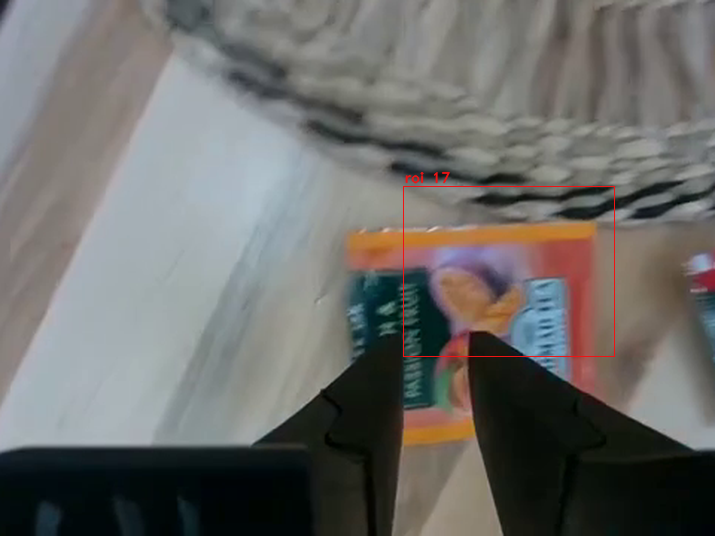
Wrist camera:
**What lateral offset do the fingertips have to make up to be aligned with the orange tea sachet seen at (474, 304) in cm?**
right 1.4 cm

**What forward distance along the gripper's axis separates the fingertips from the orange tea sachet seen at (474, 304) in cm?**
around 3.7 cm

